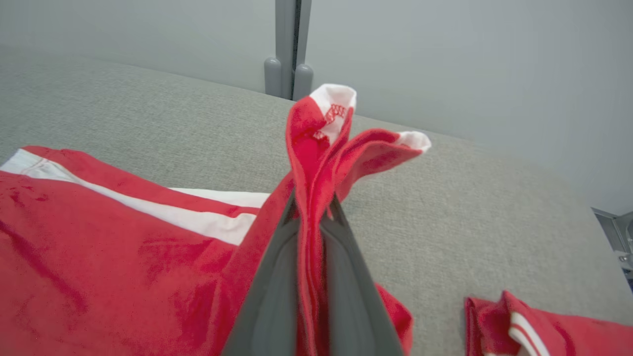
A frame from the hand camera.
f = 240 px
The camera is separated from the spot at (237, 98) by 282 millimetres.
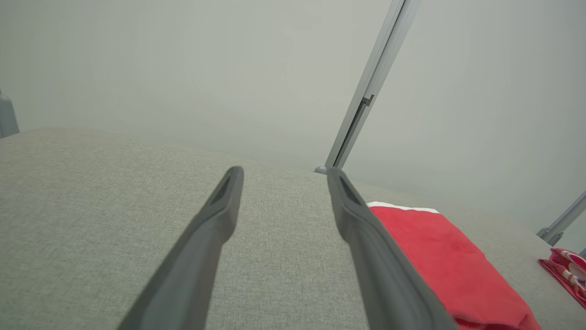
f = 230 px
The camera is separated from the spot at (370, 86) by 646 millimetres.
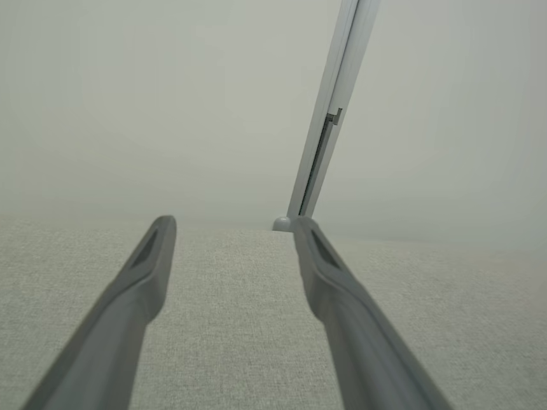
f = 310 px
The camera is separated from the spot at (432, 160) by 740 millimetres.
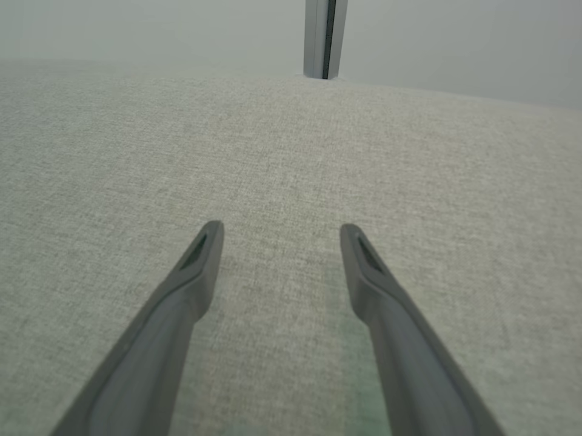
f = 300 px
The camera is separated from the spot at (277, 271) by 116 millimetres.
